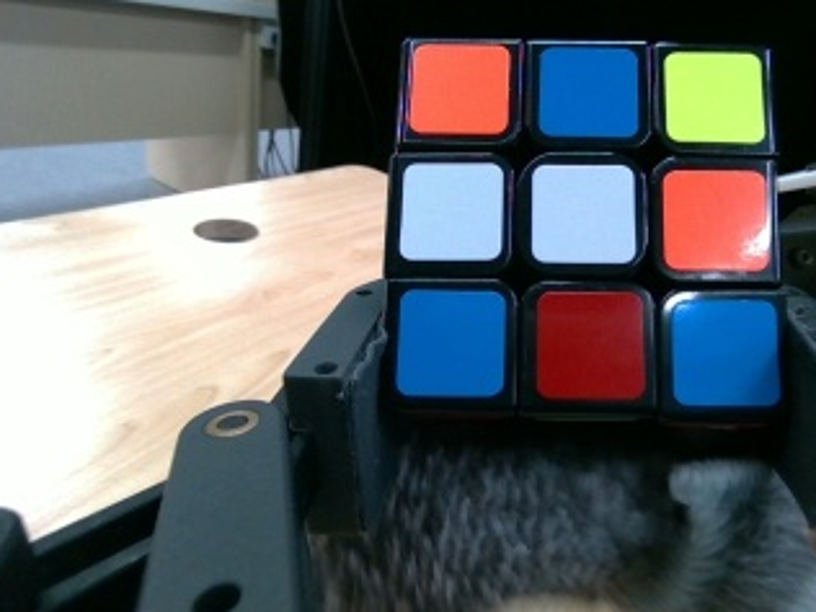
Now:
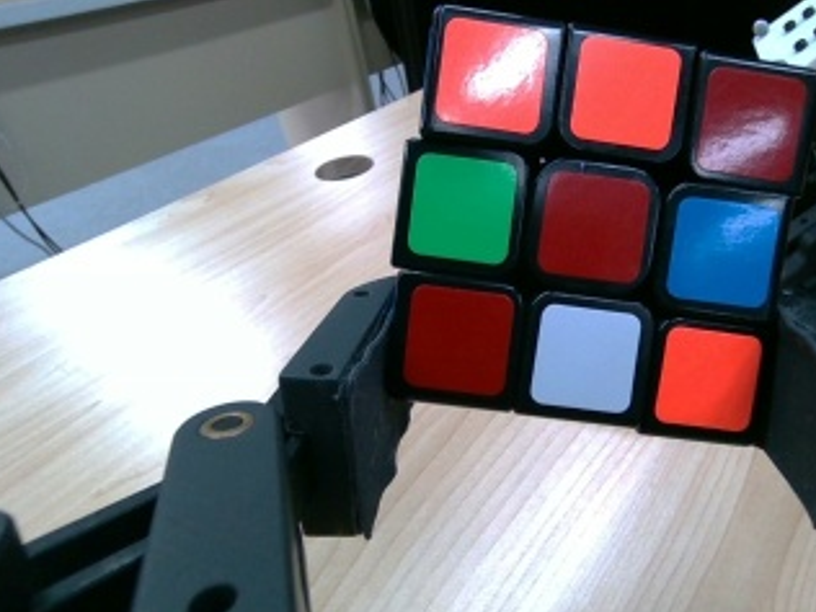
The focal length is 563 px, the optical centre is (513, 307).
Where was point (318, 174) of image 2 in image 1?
[197, 230]
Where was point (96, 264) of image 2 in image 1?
out of view
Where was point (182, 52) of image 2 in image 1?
[48, 50]
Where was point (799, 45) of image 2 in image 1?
hidden
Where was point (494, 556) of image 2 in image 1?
out of view
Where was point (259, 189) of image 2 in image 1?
[125, 231]
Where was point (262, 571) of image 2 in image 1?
on the gripper
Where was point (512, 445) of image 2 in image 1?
hidden
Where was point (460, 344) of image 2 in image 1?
moved
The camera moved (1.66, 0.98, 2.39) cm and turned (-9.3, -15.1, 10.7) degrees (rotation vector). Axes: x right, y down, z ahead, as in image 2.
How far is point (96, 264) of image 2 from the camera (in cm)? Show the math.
Match in image 1: out of view, so can't triangulate
Depth ~ 37.9 cm
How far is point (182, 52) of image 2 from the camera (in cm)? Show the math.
Match in image 1: (48, 50)
Lens distortion: small
With the camera's turn undone = (48, 50) rotated by (9.3, 15.1, -10.7) degrees = (194, 59)
Shift in x = 194 - 182 = 12 px
Pixels from centre = 194 - 513 = -319 px
Depth = (focal length * move right - pixels from centre * move ahead) / shift = (563 * 1.66 - (-319) * 2.39) / 12 = (934.58 - (-762.41)) / 12 = 1696.99 / 12 = 141.4 cm
